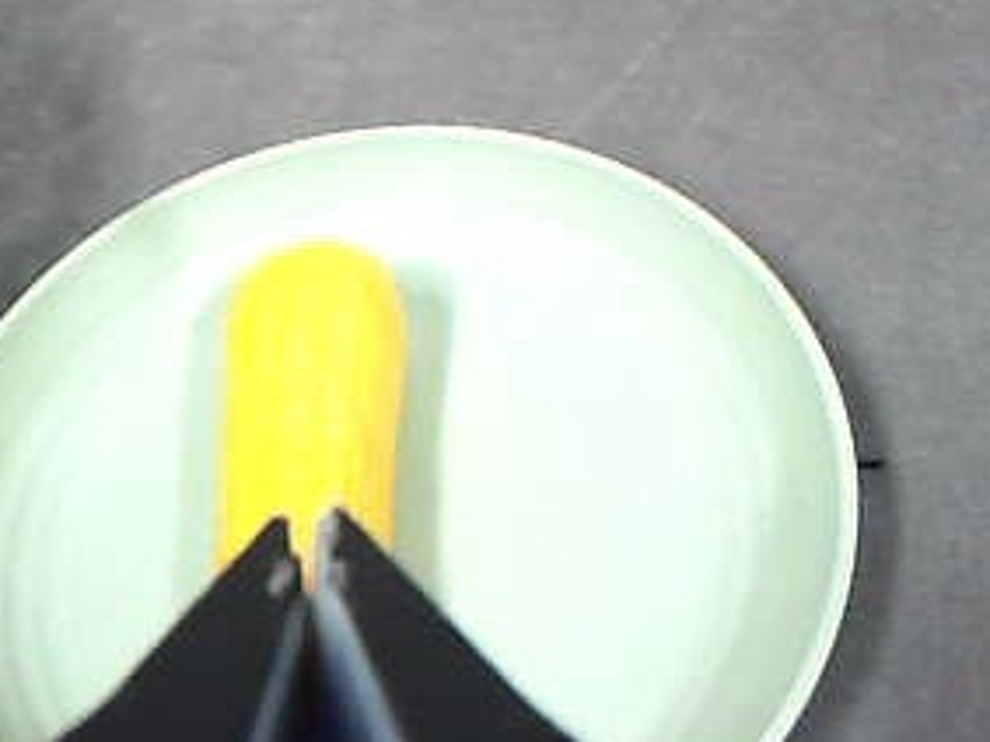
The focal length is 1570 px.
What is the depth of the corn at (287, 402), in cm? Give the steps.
True size: about 4.0 cm
Edges: (221, 400), (403, 407)
Size in pixels = sqrt((403 - 221)^2 + (407 - 400)^2) = 182 px
Distance = focal length * true size / size in pixels = 1570 * 4.0 / 182 = 34.5 cm
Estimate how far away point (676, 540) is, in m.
0.329
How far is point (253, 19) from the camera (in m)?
0.473
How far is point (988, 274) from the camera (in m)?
0.361
